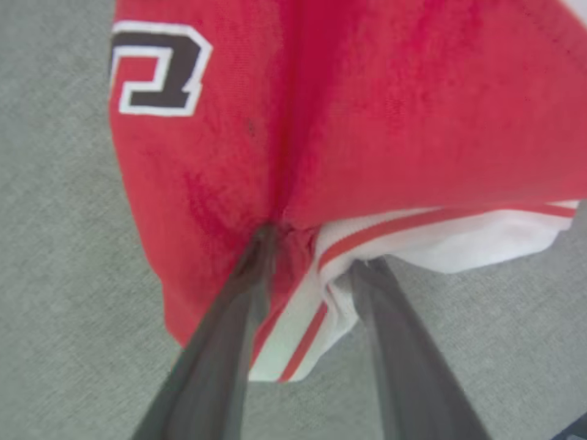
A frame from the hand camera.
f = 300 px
The depth of the surface at (x=88, y=212) is 0.127 m.
The depth of the surface at (x=170, y=344) is 0.131 m.
The depth of the surface at (x=4, y=153) is 0.130 m.
The depth of the surface at (x=84, y=213) is 0.128 m.
The depth of the surface at (x=5, y=387) is 0.145 m.
